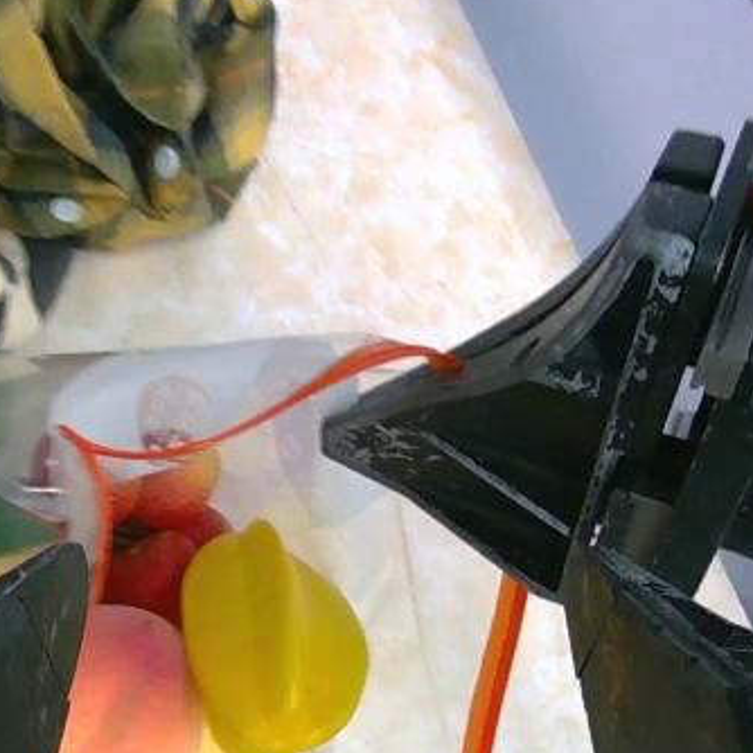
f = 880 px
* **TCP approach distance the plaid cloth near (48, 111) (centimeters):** 21.7
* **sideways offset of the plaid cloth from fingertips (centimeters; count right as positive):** -10.2
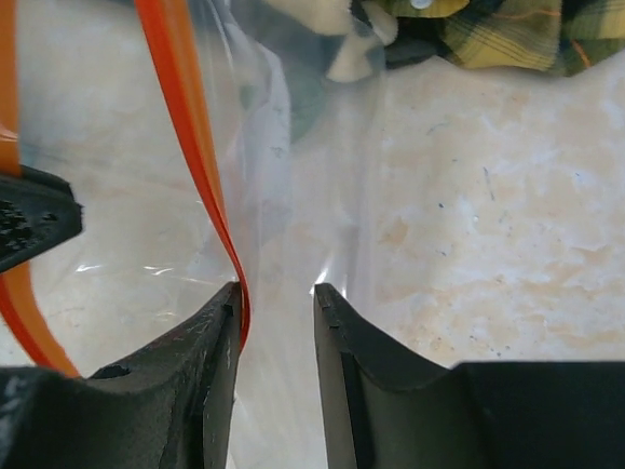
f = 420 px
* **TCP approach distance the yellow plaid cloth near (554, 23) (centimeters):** 18.3
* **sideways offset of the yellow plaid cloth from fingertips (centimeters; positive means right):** 16.6
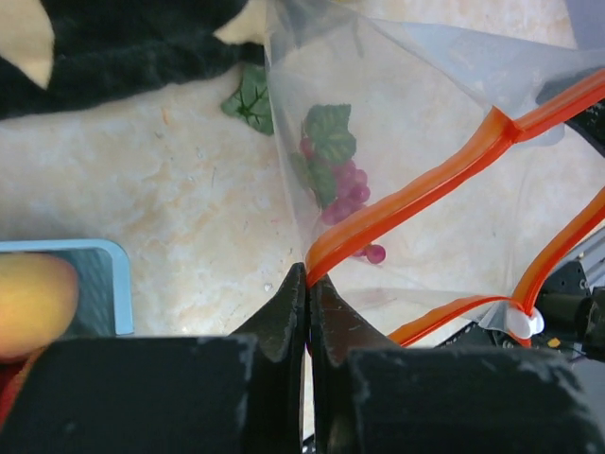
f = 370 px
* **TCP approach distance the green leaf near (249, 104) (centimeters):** 24.4
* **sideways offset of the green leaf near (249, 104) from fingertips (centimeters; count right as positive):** -6.1
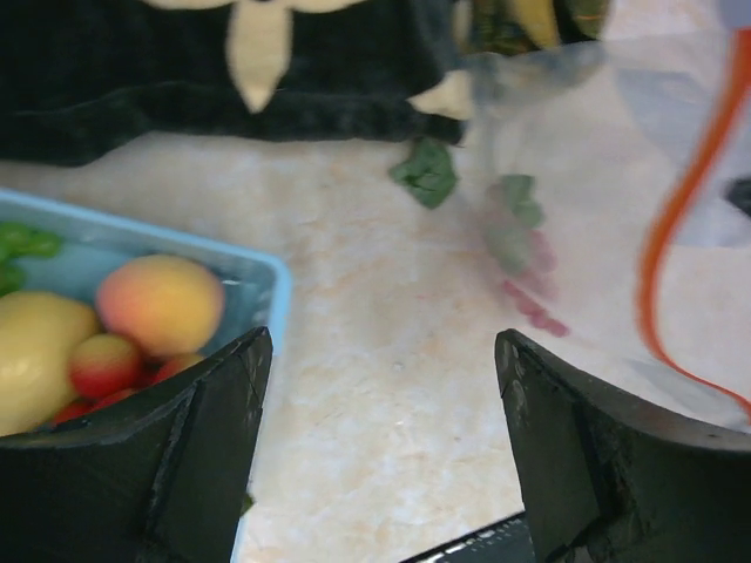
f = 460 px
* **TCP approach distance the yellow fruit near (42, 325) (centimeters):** 6.8
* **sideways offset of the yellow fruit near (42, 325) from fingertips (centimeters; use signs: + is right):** -20.1
